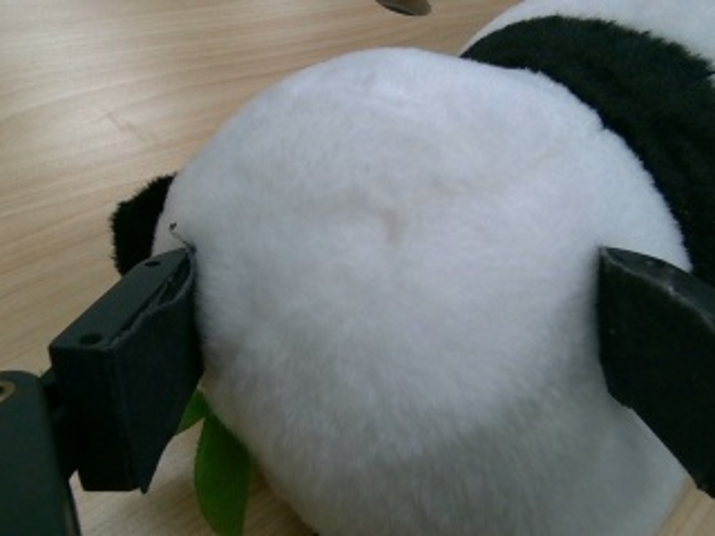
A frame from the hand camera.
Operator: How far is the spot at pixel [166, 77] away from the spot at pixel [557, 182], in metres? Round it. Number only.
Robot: 0.23
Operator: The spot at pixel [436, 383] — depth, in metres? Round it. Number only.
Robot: 0.08
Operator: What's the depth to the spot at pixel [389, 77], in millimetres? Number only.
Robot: 97
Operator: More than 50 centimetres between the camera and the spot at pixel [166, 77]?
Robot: No.
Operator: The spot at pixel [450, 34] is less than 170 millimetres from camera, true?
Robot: No.
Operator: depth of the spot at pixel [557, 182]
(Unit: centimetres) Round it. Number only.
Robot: 9
